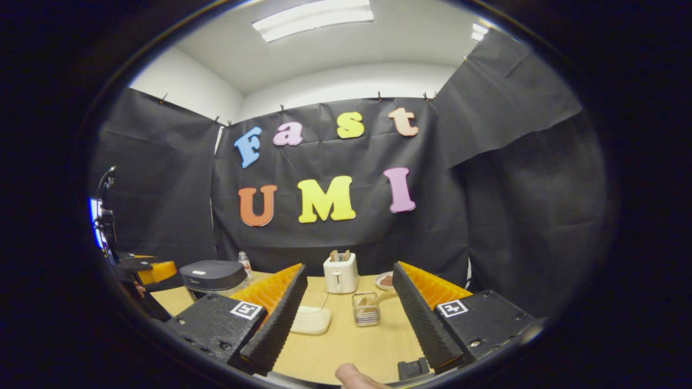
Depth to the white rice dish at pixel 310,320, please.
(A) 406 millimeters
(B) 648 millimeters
A
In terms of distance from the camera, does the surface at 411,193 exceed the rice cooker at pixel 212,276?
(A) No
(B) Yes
B
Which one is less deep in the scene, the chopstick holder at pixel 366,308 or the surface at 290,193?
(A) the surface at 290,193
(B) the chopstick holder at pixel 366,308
B
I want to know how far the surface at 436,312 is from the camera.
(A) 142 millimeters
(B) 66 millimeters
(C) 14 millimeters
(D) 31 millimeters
B
